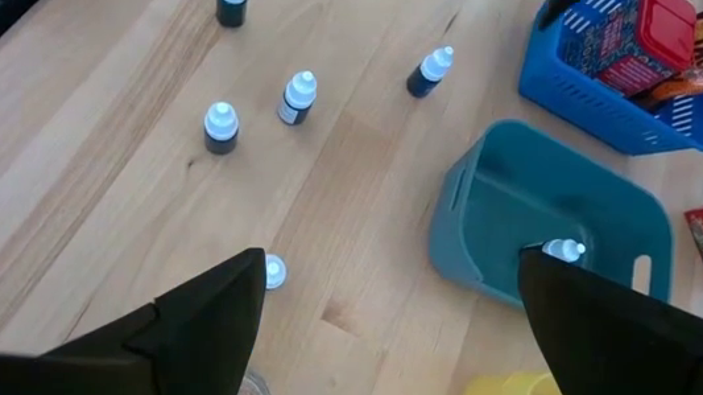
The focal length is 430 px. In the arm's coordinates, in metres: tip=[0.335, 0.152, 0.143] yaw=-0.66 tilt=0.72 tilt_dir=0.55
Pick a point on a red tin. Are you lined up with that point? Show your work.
Red tin: at (665, 25)
Going straight down, the gripper lands at: (294, 303)
Gap right in the image: about 0.241 m
Gap up in the image: about 0.189 m
Image right, in the arm's axes = (cos(yaw), sin(yaw)) = (cos(-0.66), sin(-0.66)) = (0.790, -0.613)
Image up, in the arm's axes = (-sin(yaw), cos(yaw)) = (0.613, 0.790)
Move = gap right * image right + gap up * image up = 0.241 * (0.790, -0.613) + 0.189 * (0.613, 0.790) = (0.306, 0.002) m
Goal = tip + move = (0.335, 0.152) + (0.306, 0.002) = (0.641, 0.154) m
Length of the move = sqrt(0.306^2 + 0.002^2) = 0.306 m
Lined up (within 0.02 m)? 0.306 >= 0.02, so no
